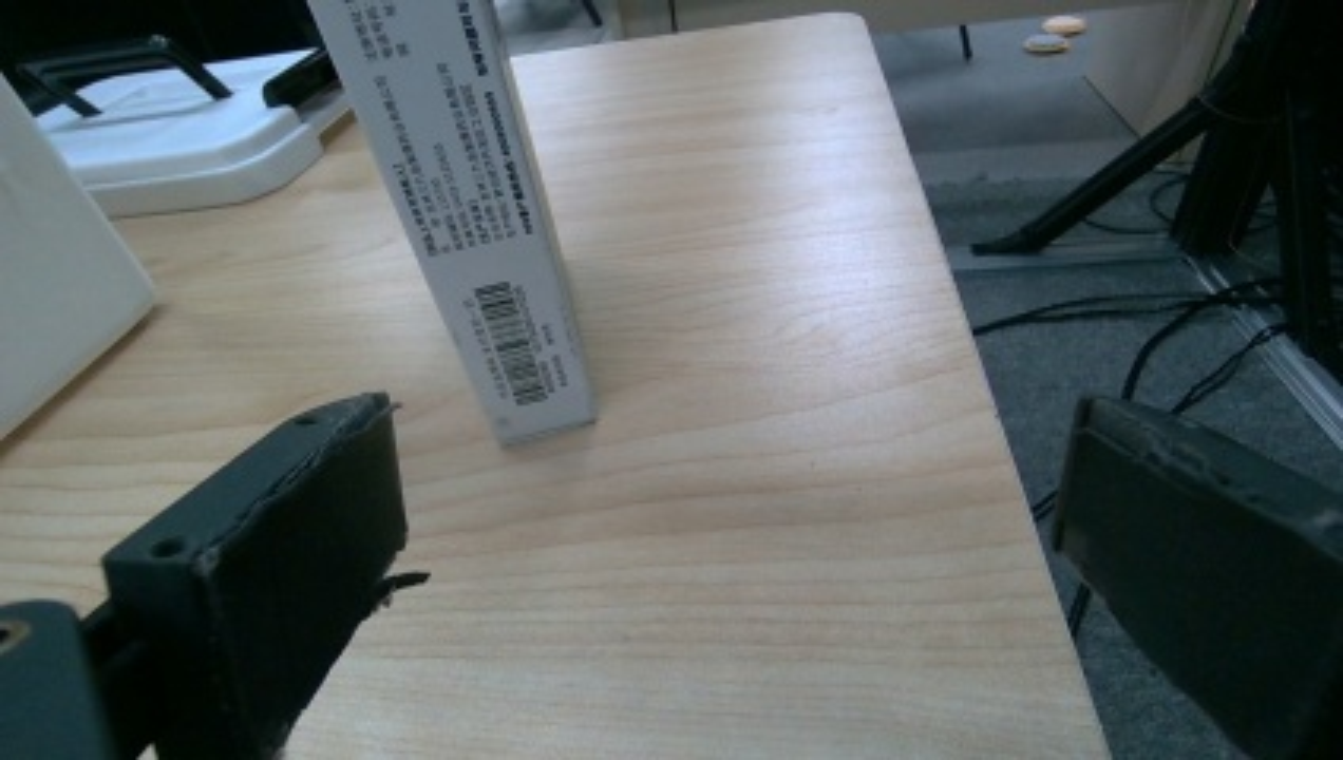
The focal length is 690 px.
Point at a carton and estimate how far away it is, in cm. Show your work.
Position in the image: (460, 207)
Edges: (407, 230), (538, 174)
Apparent span = sqrt((538 - 407)^2 + (230 - 174)^2) = 142 px
Physical span: about 2.9 cm
Distance from the camera = focal length * physical span / apparent span = 690 * 2.9 / 142 = 14.1 cm
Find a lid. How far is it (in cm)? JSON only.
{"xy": [194, 134], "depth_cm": 35.7}
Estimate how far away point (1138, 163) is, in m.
1.119
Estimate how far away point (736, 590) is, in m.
0.142
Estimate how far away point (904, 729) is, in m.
0.117
